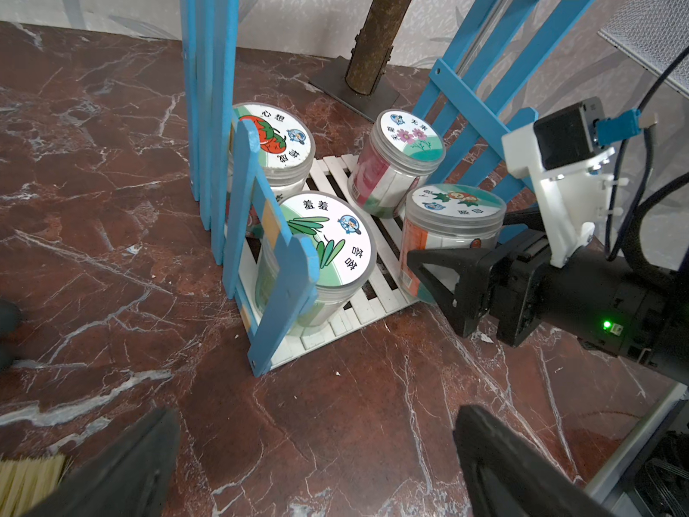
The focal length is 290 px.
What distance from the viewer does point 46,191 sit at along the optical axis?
246 millimetres

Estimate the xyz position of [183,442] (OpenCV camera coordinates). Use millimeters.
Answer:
(-118, 125, 200)

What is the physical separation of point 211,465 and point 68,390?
11.3cm

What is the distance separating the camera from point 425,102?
0.386 metres

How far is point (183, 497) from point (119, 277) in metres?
0.170

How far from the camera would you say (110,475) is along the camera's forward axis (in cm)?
6.1

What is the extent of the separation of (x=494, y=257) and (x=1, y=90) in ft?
1.672

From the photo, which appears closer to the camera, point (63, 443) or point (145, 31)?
point (63, 443)

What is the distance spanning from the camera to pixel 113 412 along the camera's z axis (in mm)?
191

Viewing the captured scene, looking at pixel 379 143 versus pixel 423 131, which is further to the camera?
pixel 423 131

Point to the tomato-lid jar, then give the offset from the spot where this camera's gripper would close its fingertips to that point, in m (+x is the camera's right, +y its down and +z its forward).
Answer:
(276,139), offset (-0.049, -0.144, 0.145)

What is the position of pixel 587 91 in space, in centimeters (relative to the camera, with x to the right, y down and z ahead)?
(47.4, -30.9, 62.2)

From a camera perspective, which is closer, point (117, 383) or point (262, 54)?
point (117, 383)

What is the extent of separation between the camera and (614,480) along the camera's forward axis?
0.326 metres

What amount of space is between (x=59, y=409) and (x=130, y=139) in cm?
26.6

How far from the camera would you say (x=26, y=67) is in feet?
0.997

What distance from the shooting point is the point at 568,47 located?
0.631 metres

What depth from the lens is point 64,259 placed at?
22.5cm

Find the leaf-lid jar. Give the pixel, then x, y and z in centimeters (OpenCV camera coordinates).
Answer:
[325,241], at (-1.5, -1.1, 20.5)
